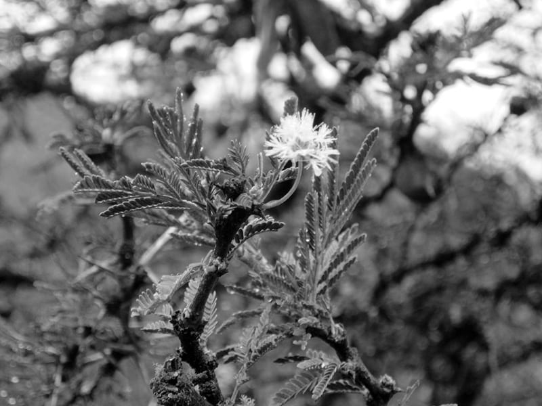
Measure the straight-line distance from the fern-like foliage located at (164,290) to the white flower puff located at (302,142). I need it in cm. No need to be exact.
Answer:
5cm
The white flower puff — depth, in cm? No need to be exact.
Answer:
25cm
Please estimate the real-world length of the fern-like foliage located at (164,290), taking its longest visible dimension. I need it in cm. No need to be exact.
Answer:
2cm
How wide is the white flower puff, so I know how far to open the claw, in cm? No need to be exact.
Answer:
2cm
